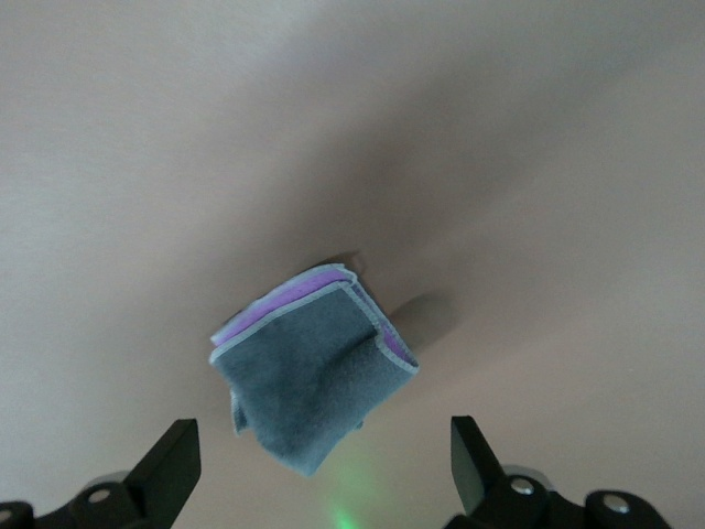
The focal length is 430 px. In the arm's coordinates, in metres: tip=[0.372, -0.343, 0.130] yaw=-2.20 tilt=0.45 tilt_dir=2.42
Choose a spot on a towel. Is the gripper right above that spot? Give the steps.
Towel: at (312, 357)
Where the gripper would land: (344, 245)
Error right in the picture: about -0.024 m
Error up in the picture: about -0.082 m
Picture right, in the arm's axes = (cos(yaw), sin(yaw)) = (cos(-2.20), sin(-2.20)) = (-0.589, -0.808)
Picture up, in the arm's axes = (-sin(yaw), cos(yaw)) = (0.808, -0.589)
Move = error right * picture right + error up * picture up = -0.024 * (-0.589, -0.808) + (-0.082) * (0.808, -0.589) = (-0.052, 0.068) m
New position = tip + move = (0.372, -0.343) + (-0.052, 0.068) = (0.320, -0.275) m
Distance to move = sqrt((-0.052)^2 + 0.068^2) = 0.086 m
Lined up (within 0.02 m)? 0.086 >= 0.02, so no
